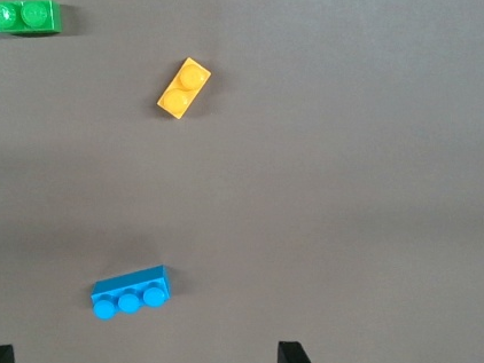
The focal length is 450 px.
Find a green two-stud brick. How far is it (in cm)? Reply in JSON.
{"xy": [26, 15], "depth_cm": 45.8}
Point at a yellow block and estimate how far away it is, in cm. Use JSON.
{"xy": [192, 76], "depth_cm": 47.8}
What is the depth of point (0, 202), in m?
0.560
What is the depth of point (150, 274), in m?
0.571
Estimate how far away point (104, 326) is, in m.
0.610
